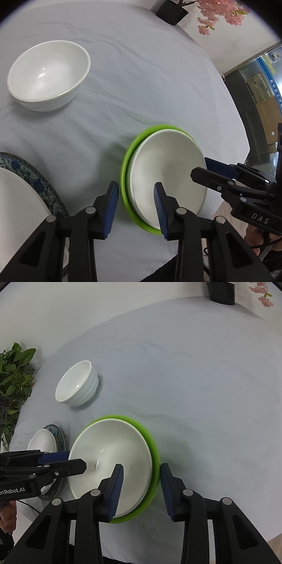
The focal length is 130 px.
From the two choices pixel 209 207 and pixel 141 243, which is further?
pixel 209 207

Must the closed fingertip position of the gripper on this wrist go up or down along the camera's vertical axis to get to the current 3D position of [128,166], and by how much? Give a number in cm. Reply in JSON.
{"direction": "up", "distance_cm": 1.9}

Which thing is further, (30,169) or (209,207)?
(209,207)

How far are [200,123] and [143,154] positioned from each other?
0.175m

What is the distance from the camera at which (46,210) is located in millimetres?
88

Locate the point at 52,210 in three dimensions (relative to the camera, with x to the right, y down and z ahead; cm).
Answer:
(-9.1, 7.1, 10.2)

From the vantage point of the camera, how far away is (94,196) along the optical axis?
137mm

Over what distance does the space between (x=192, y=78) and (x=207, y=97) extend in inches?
2.58

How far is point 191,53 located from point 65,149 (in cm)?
47.4

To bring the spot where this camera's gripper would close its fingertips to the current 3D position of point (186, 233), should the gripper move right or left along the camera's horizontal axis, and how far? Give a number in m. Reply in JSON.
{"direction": "right", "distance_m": 0.030}

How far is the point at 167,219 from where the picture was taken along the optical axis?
0.222 ft

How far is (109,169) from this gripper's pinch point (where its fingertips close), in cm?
4.3

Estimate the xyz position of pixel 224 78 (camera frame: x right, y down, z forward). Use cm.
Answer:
(133.9, -102.8, 165.7)

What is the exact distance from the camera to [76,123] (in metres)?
0.149

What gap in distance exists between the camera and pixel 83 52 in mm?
121

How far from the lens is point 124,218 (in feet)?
0.476

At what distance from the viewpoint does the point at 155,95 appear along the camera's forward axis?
0.733ft

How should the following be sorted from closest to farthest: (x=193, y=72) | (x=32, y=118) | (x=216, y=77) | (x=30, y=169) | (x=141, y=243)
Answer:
(x=30, y=169)
(x=32, y=118)
(x=141, y=243)
(x=193, y=72)
(x=216, y=77)

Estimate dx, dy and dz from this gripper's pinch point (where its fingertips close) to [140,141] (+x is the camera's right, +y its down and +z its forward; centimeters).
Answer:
(0.5, -4.2, 0.7)

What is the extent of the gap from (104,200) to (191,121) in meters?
0.225

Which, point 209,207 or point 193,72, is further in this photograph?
point 193,72

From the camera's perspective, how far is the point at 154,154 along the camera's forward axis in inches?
6.69

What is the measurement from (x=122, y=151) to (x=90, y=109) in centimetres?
7.0

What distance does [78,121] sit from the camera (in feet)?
0.496

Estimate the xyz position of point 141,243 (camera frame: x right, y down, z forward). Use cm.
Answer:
(0.1, 14.0, 14.4)

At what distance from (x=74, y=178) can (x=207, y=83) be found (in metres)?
0.408

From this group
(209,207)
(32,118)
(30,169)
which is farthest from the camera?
(209,207)
